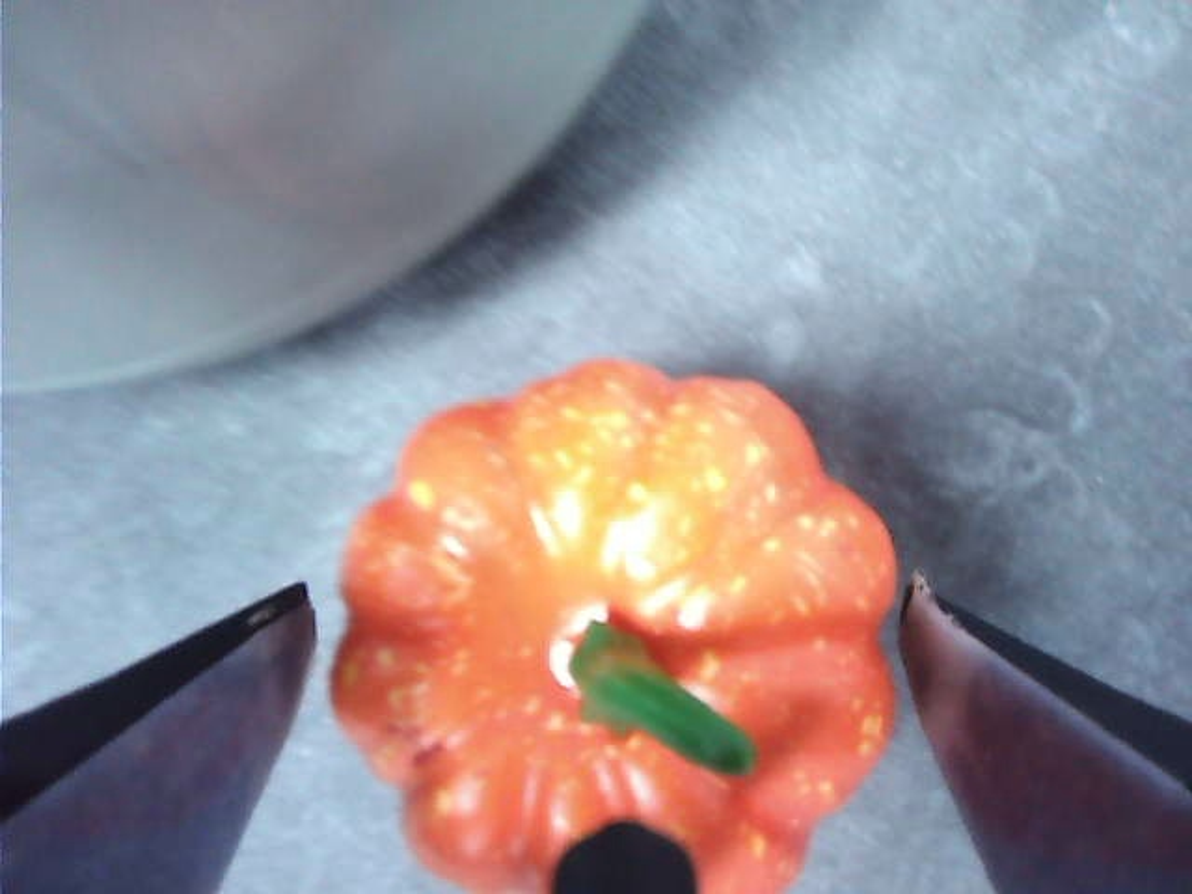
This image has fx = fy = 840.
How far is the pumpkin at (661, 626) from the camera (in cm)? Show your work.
Real span ≈ 7.0 cm
Edge pixels: (345, 626), (880, 626)
Span in the image = 880 - 345 = 535 px
Distance from the camera = focal length * real span / span in the image = 840 * 7.0 / 535 = 11.0 cm
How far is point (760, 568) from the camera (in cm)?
10.5
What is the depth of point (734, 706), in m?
0.10
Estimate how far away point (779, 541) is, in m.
0.11
